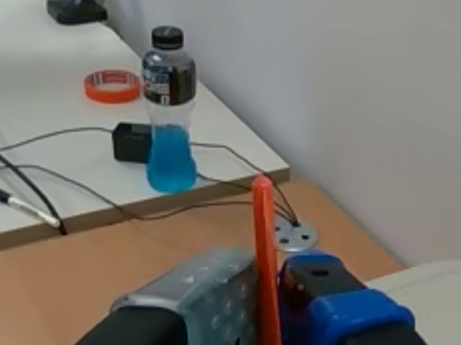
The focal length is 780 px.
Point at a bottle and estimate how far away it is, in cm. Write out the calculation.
Location: (168, 66)
Edge pixels: (166, 26), (176, 189)
Apparent span = √((176 − 166)² + (189 − 26)²) = 163 px
Physical span ≈ 22.0 cm
Depth = focal length × physical span ÷ apparent span = 780 × 22.0 ÷ 163 = 105.3 cm
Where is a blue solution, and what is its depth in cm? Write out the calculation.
Location: (172, 172)
Edge pixels: (171, 126), (171, 192)
Apparent span = 192 − 126 = 66 px
Physical span ≈ 9.0 cm
Depth = focal length × physical span ÷ apparent span = 780 × 9.0 ÷ 66 = 106.4 cm
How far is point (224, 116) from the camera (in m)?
1.251
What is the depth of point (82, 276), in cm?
92.9
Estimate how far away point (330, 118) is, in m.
1.074
